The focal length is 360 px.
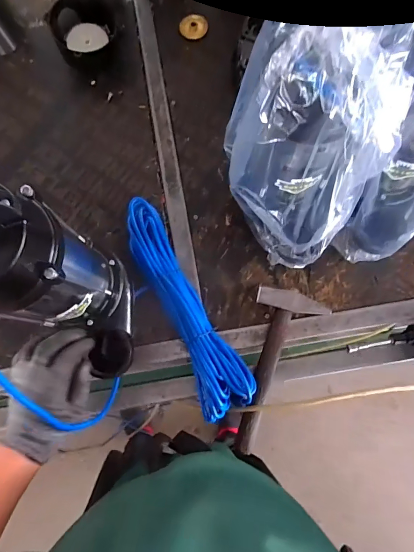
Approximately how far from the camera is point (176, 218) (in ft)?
2.217

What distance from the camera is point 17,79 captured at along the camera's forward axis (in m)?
0.749

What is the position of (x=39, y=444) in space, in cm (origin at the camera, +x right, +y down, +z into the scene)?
(-20.5, 20.7, 44.1)

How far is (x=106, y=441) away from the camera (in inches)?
52.00

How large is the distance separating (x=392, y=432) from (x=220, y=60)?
1383mm

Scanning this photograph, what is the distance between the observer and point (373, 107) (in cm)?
32.3

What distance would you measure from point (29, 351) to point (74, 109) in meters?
0.512

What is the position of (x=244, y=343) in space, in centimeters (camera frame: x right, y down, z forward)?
(6.5, 11.7, 62.5)

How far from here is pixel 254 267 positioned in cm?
65.6

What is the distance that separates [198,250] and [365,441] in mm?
1225

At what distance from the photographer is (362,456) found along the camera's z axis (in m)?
1.431

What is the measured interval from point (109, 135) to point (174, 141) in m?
0.132

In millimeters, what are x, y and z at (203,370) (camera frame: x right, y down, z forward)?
(-6, 152, 578)

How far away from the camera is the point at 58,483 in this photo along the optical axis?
1.228 metres

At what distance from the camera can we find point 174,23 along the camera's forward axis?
76.1 cm

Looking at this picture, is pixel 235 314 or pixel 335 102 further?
pixel 235 314

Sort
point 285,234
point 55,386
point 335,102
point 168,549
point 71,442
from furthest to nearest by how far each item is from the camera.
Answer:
point 71,442 > point 285,234 > point 55,386 > point 335,102 > point 168,549

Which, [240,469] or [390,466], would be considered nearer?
[240,469]

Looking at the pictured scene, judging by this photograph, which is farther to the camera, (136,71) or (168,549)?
(136,71)

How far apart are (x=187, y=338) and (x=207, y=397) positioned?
0.321 ft

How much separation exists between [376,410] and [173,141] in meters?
1.284

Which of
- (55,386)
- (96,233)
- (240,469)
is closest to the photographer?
(240,469)

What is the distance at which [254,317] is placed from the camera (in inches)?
25.24
